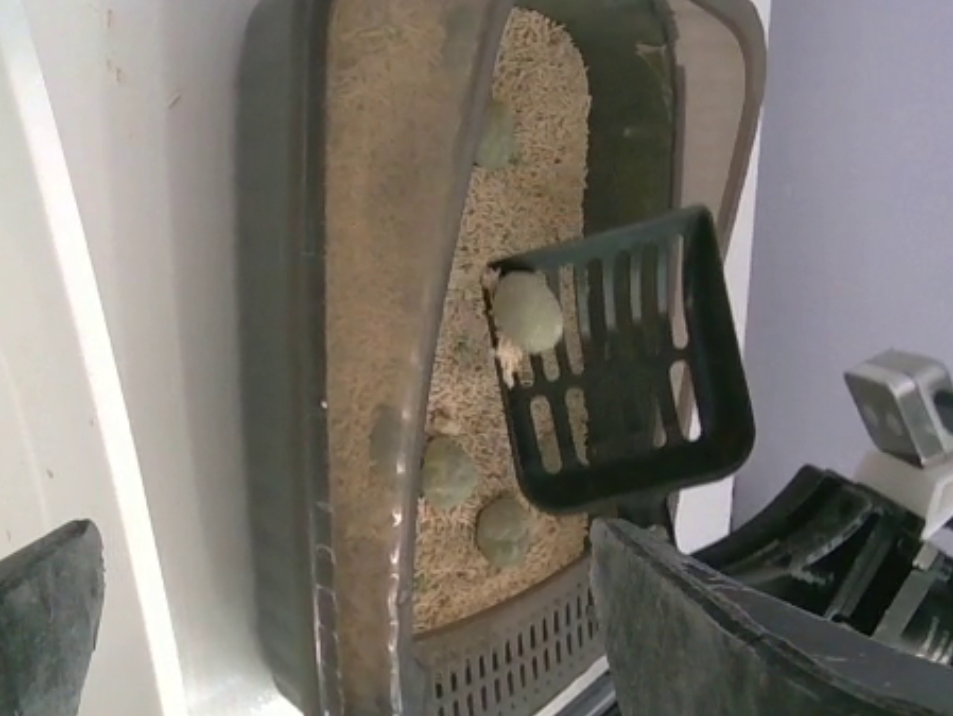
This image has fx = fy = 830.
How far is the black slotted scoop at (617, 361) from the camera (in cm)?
34.0
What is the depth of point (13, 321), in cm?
21.1
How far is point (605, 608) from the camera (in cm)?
14.0
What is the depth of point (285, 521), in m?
0.305
